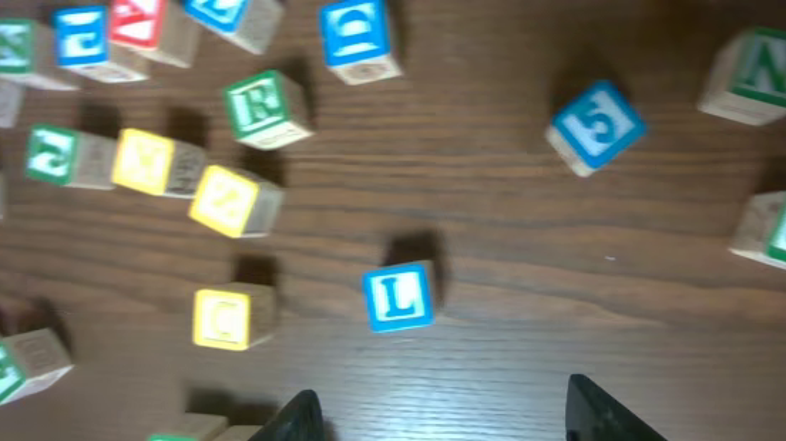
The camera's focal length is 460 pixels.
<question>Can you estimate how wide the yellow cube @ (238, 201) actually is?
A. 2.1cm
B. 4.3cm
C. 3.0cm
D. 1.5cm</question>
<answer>B</answer>
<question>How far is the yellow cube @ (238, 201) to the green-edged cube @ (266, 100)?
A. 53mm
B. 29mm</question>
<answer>A</answer>
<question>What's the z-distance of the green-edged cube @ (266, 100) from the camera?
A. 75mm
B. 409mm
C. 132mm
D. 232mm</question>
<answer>D</answer>
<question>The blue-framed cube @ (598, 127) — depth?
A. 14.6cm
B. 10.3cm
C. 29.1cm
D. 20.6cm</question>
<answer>D</answer>
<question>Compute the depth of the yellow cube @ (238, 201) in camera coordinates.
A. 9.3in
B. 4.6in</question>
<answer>A</answer>
